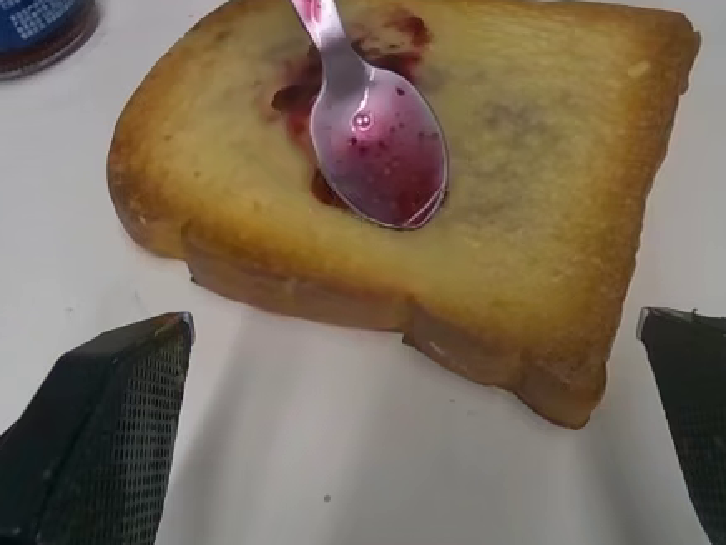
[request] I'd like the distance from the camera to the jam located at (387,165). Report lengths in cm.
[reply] Somewhere near 14 cm.
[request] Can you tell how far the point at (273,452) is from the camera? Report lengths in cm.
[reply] Depth: 13 cm.
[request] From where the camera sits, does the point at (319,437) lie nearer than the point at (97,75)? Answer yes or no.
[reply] yes
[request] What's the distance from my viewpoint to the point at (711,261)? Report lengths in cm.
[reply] It's 15 cm away.
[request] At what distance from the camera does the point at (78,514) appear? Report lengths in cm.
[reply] It's roughly 6 cm from the lens.
